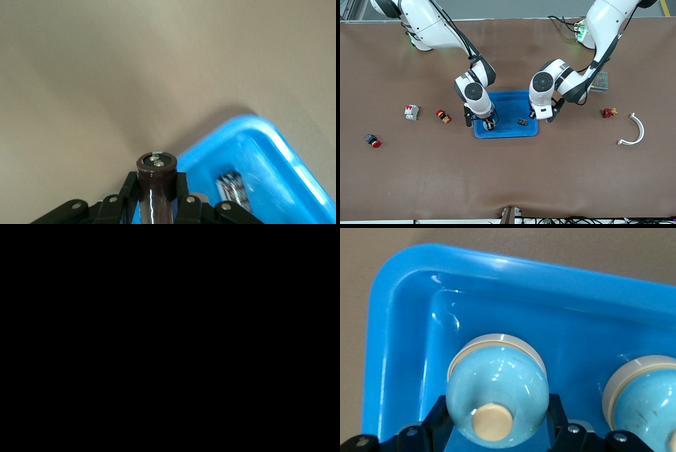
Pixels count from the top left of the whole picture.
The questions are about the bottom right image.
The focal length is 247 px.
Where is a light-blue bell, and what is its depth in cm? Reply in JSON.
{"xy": [498, 395], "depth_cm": 12.2}
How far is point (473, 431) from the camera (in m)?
0.126
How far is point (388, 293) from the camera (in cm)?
12.9
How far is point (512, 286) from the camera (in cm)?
13.2
